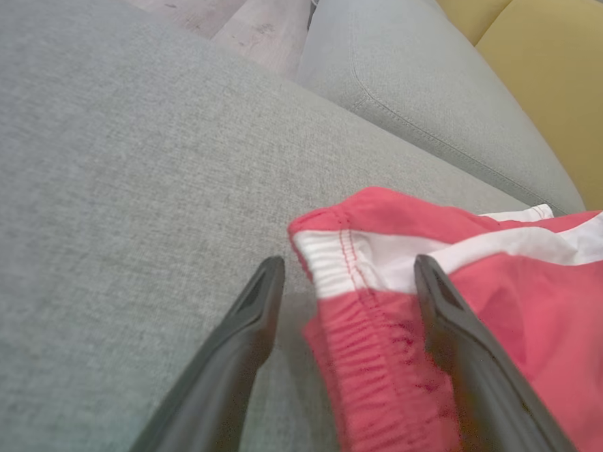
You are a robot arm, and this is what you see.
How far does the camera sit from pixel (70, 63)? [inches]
6.3 in

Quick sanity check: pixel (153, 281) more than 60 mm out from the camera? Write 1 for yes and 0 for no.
1

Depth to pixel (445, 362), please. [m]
0.076 m

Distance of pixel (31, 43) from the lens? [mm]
158 mm

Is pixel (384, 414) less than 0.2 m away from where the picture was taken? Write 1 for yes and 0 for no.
1

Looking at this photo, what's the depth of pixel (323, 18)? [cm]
83.6 cm

